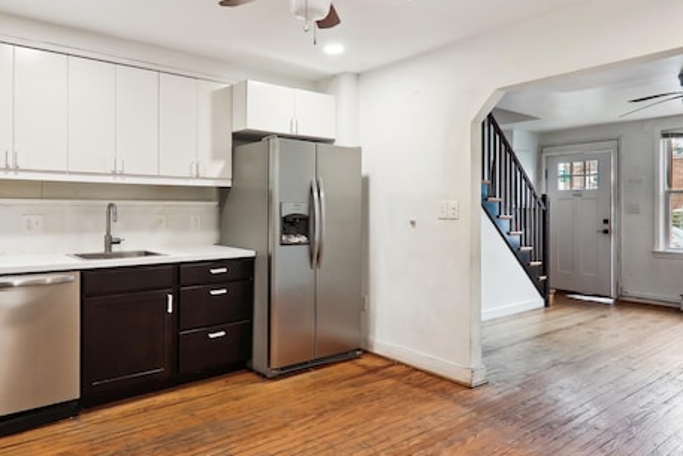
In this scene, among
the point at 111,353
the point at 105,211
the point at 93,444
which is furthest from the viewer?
the point at 105,211

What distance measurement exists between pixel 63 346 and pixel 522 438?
2572mm

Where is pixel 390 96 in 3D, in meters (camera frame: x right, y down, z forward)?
(0.39, -1.06, 4.16)

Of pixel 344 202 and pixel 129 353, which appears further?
pixel 344 202

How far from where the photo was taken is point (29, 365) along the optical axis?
264 centimetres

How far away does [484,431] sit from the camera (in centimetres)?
291

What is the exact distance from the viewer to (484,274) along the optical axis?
5804 mm

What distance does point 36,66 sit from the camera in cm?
301

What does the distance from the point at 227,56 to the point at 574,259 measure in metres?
5.83

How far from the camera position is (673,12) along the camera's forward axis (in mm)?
2706

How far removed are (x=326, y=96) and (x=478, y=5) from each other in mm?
1543

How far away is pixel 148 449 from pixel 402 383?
5.87 ft

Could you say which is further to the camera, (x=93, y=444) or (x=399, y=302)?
(x=399, y=302)

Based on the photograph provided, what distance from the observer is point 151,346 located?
3.20 metres

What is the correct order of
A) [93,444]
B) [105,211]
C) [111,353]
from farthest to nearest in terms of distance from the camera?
1. [105,211]
2. [111,353]
3. [93,444]

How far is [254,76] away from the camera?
4.26 meters

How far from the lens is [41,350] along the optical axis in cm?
269

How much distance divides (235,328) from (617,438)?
241 cm

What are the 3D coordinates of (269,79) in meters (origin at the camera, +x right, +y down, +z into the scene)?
(-0.63, -1.29, 4.40)

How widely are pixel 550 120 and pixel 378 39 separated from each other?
13.7ft

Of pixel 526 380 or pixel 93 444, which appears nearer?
pixel 93 444

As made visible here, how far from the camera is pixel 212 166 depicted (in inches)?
152

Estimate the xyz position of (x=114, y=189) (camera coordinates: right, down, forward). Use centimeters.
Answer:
(-168, -29, 364)
